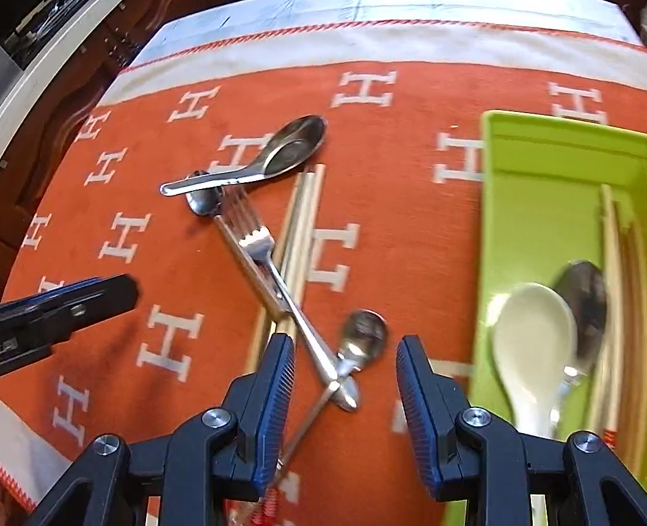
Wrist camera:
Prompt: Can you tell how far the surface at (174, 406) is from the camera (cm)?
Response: about 21.1 centimeters

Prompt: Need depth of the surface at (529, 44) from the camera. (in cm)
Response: about 25.9 centimeters

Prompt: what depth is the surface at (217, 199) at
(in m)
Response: about 0.261 meters

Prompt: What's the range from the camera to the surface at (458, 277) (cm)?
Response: about 19.8 centimeters

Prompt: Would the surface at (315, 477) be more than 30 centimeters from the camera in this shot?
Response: no

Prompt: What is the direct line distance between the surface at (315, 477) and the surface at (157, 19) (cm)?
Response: about 81.6 centimeters

